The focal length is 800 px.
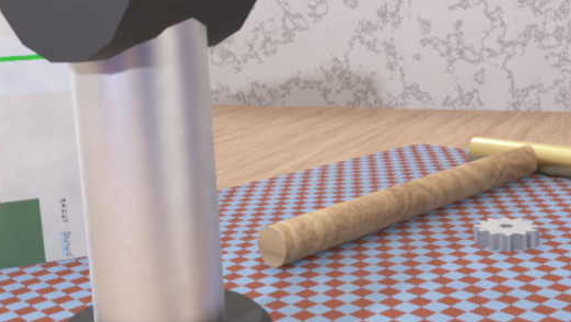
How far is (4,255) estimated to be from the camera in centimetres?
49.6

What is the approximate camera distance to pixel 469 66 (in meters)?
1.041

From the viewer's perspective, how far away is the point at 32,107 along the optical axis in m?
0.486

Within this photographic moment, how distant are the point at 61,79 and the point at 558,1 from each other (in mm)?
694

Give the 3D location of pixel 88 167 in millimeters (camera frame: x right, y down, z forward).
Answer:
(-70, 2, 283)

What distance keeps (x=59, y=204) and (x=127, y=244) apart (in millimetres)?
236

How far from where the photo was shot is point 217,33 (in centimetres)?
29.9

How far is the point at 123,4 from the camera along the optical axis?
24.5 cm

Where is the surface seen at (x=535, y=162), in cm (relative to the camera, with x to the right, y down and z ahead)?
(20.6, 0.1, 65.3)

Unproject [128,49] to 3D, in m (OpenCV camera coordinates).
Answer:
(-0.052, -0.037, 0.267)

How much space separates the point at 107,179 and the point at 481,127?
0.698 m

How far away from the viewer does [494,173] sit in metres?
0.612

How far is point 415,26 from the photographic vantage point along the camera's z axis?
3.489 feet

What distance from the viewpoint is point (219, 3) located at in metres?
0.283

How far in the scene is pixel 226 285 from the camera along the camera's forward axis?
44.9 centimetres
